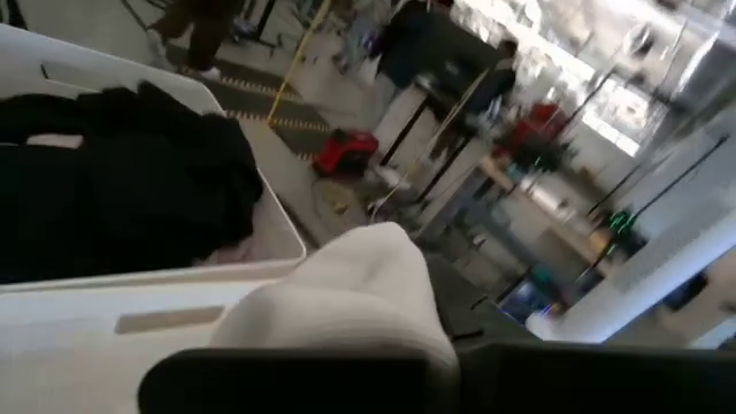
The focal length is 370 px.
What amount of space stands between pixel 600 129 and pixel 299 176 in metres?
2.86

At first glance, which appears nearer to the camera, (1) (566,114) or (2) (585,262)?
(2) (585,262)

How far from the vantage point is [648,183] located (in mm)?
3175

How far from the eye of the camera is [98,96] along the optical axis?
454 millimetres

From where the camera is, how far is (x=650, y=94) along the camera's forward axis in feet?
11.02

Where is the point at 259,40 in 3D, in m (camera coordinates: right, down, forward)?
(-1.427, -2.101, 4.620)

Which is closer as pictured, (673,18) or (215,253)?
(215,253)

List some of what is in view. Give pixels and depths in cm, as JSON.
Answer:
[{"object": "white sock", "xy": [345, 293], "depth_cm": 7.7}]

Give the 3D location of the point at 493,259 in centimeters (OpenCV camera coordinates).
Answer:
(99.2, 41.3, 306.8)

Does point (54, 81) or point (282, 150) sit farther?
point (282, 150)

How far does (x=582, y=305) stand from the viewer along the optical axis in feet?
8.09

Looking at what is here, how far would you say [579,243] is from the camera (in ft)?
8.83

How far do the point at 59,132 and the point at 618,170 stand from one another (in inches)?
154.92

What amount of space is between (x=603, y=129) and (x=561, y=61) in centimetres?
80.0

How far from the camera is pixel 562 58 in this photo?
369.6 cm

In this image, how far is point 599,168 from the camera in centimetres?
344.6

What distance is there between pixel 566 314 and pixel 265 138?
2606 millimetres

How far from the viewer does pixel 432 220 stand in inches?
134.11
